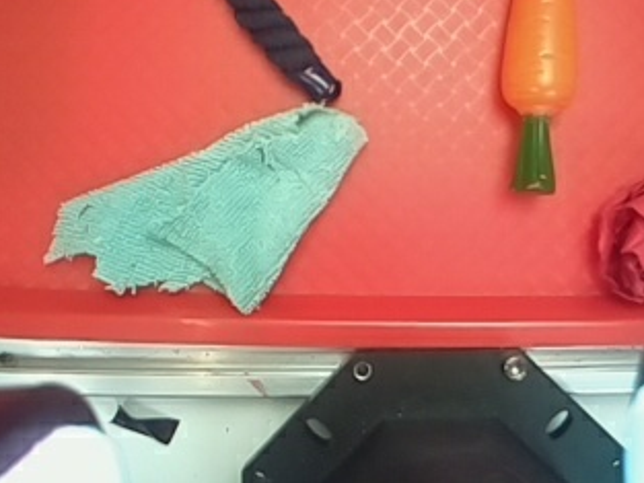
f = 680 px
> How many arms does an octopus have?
Eight arms
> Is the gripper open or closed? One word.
Open
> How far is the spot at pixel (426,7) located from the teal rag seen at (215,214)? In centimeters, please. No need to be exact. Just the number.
12
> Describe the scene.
A frayed teal cloth lies on a red surface with a dark twisted rope-like object touching its upper edge. An orange carrot with a green top and part of a red flower-like object are on the right. Below the red surface are a metal rail and a black bracket with screws.
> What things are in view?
There is a teal cloth, a dark twisted rope-like object, an orange carrot with a green top, part of a red flower-like object, a red surface and a black bracket.
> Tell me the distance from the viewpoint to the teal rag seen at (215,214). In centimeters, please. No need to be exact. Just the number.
27
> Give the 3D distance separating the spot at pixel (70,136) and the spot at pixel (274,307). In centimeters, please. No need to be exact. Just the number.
11
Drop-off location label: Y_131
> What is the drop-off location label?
The drop-off location label is Y_131.
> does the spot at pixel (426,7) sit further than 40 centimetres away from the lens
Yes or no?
No.
